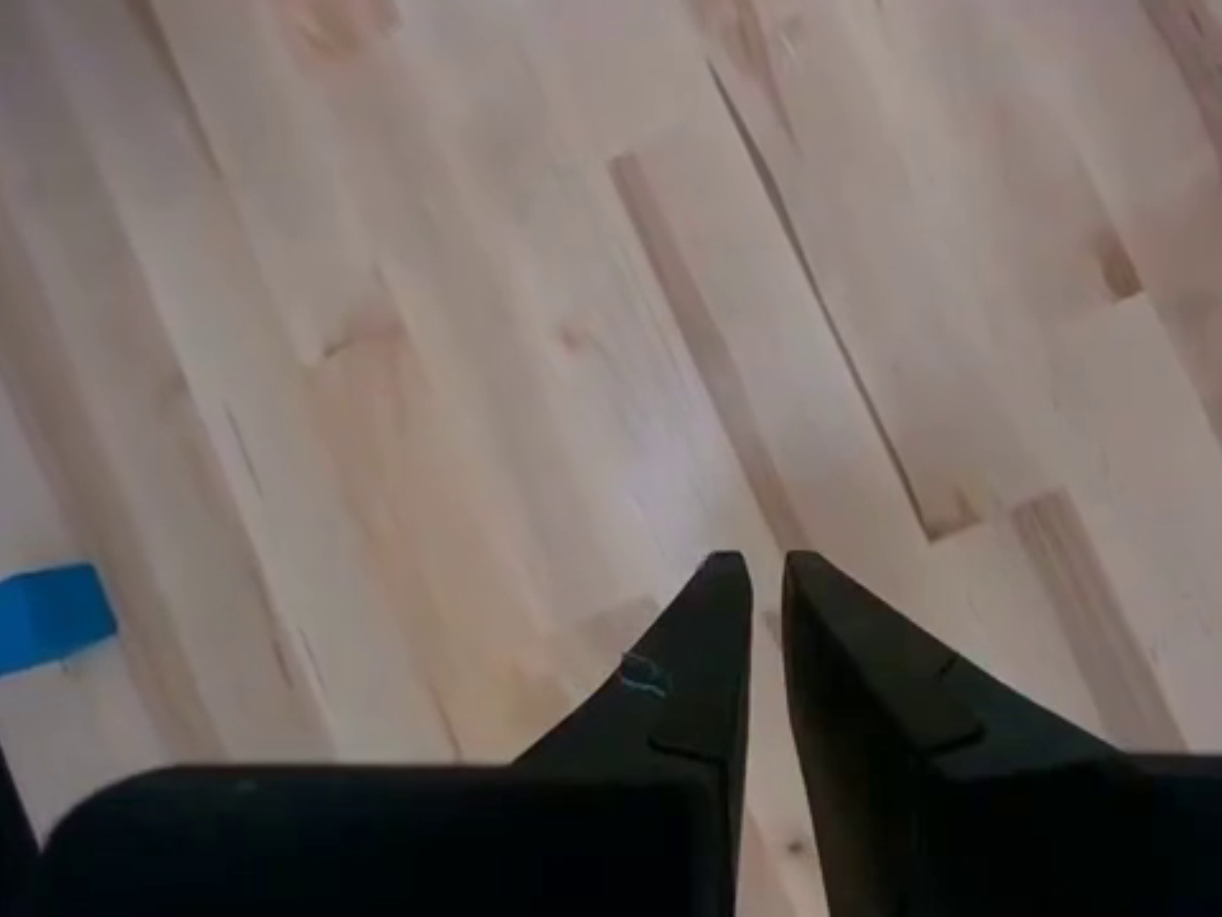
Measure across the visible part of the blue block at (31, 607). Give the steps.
Actual size ≈ 3.3 cm
Opposite edges: (18, 574), (53, 661)
Size in the image = √((53 - 18)² + (661 - 574)²) = 94 px
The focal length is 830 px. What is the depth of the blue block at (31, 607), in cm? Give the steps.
Depth = focal length × actual size / size in the image = 830 × 3.3 / 94 = 29.1 cm
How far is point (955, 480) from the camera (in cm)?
25.3
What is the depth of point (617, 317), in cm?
27.3
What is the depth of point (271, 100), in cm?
29.6
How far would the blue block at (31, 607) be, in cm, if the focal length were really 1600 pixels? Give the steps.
Depth = focal length × actual size / size in the image = 1600 × 3.3 / 94 = 56.2 cm
